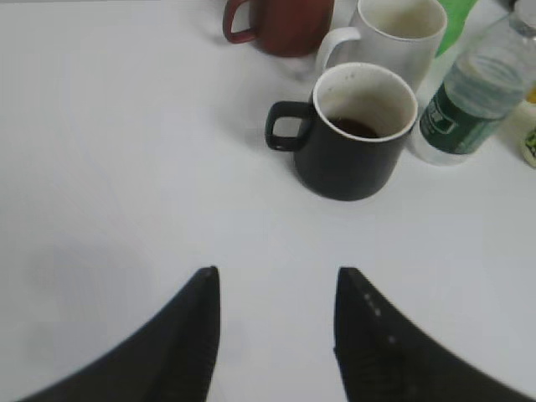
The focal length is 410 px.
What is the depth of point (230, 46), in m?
0.457
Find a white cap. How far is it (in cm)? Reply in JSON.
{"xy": [529, 12], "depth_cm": 26.8}
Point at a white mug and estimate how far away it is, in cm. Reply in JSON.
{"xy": [404, 24], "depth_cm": 41.2}
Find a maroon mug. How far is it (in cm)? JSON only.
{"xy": [289, 28], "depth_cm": 41.9}
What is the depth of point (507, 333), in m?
0.315
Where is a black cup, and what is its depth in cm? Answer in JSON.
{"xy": [345, 167], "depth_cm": 32.7}
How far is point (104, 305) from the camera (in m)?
0.305
